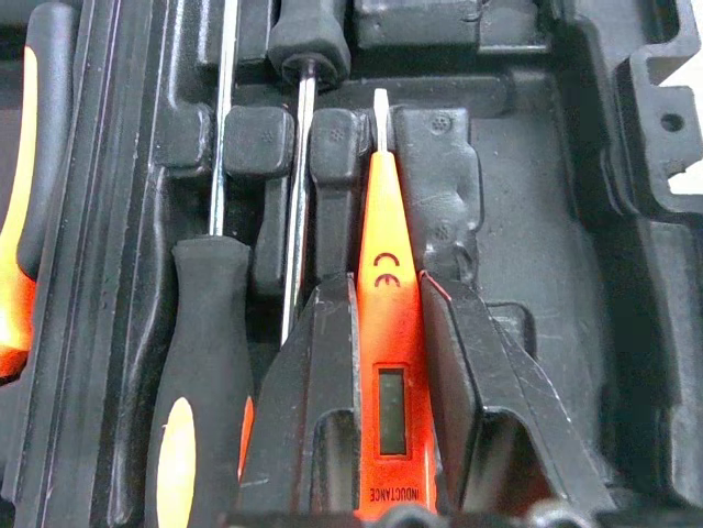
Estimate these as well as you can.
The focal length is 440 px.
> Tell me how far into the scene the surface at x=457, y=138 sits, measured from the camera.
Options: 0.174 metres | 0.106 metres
0.106 metres
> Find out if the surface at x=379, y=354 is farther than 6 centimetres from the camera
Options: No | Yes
Yes
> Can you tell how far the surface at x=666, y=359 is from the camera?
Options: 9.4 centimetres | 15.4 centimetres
9.4 centimetres
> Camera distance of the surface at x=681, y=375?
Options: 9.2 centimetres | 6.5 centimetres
9.2 centimetres
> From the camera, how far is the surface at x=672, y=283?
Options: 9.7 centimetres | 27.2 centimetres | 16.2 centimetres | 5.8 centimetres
9.7 centimetres
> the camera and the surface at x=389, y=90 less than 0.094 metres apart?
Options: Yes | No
No
